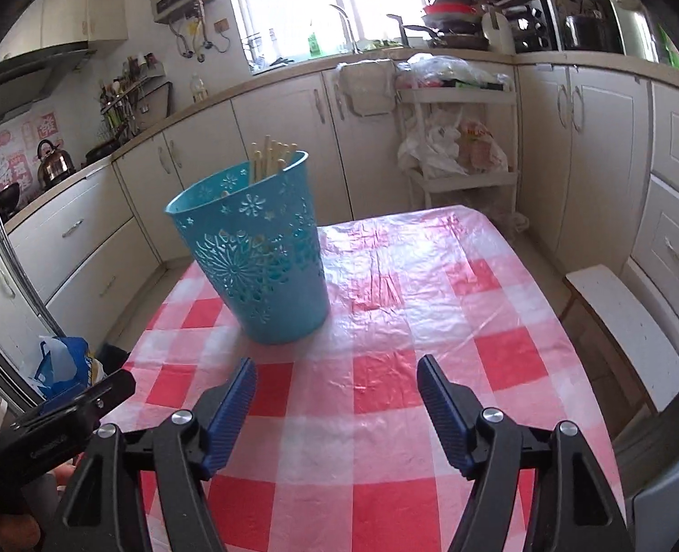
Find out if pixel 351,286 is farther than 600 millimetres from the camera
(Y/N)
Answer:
N
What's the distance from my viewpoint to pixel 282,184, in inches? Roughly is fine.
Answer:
7 inches
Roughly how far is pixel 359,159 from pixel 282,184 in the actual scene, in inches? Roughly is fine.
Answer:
37 inches
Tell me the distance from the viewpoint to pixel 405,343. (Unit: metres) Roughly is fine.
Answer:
0.24 metres
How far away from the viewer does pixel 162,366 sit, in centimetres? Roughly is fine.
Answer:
27 centimetres
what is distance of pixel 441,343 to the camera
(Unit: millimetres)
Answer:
233 millimetres
